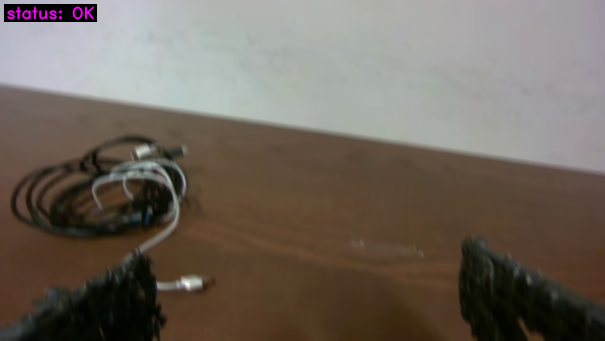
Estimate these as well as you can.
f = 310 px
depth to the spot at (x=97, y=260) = 12.0in
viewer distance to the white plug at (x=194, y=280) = 10.9in
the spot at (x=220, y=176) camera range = 18.0in
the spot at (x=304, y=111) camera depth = 24.1in
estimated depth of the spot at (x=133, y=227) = 13.5in
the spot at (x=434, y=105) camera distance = 22.0in
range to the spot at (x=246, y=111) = 25.0in
